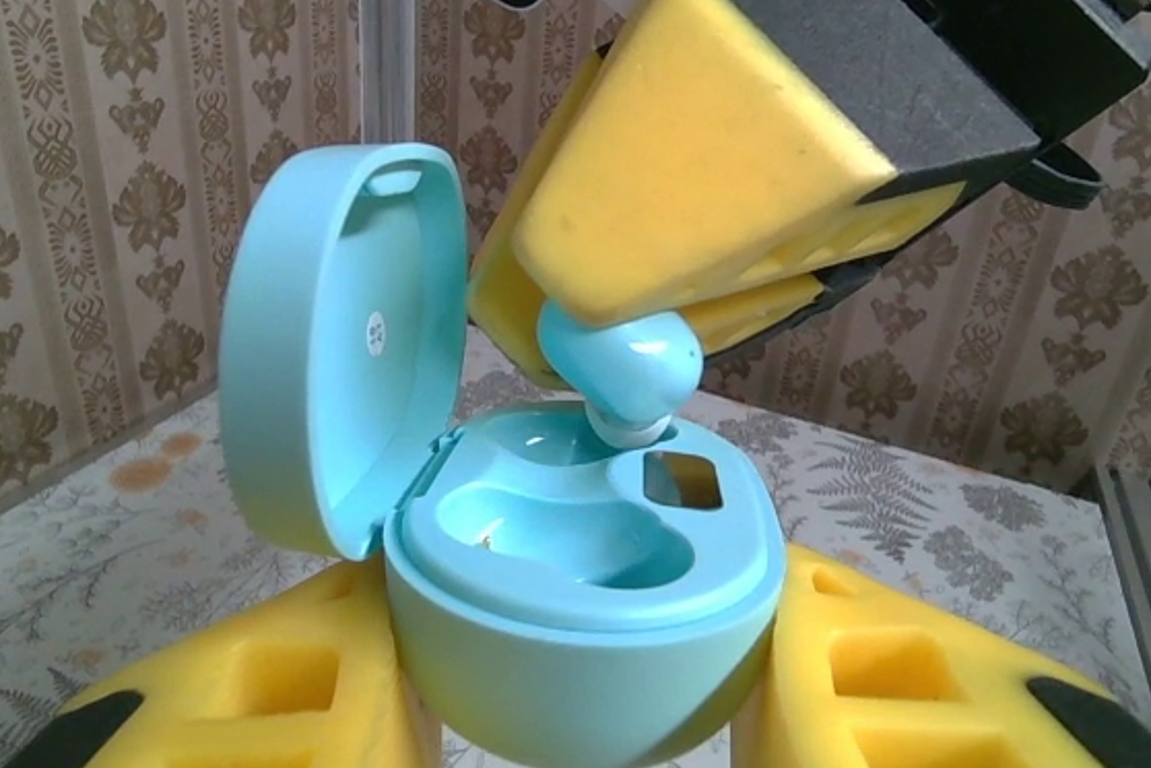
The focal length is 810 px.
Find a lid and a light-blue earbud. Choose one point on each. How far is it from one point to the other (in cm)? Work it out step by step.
Lid: at (343, 345), depth ≈ 8.7 cm
Light-blue earbud: at (617, 366), depth ≈ 9.3 cm
Offset across the image ≈ 3.0 cm
Depth offset = 9.3 − 8.7 = 0.6 cm
Straight-line distance = √(offset across the image² + depth offset²) = √(3.0² + 0.6²) = 3.1 cm
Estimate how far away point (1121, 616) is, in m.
0.529
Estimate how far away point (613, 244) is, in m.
0.088
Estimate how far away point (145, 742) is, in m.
0.061
